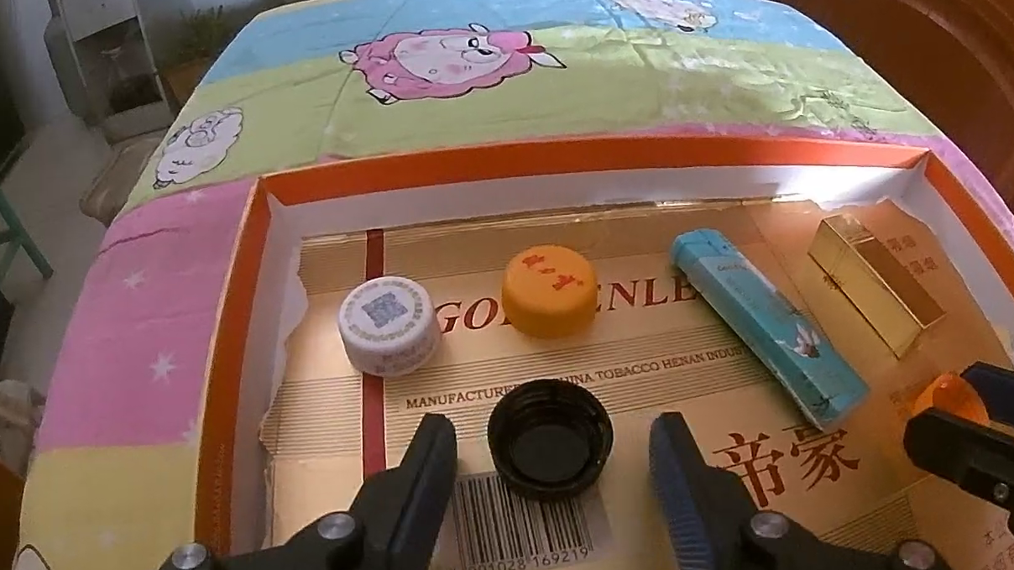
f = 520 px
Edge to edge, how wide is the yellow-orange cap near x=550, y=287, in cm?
Approx. 2.8 cm
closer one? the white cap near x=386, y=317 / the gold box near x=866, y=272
The white cap
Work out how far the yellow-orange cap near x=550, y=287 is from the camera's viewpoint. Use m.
Approx. 0.153 m
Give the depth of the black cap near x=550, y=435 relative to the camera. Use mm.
Approx. 126 mm
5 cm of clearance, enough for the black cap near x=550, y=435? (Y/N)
Y
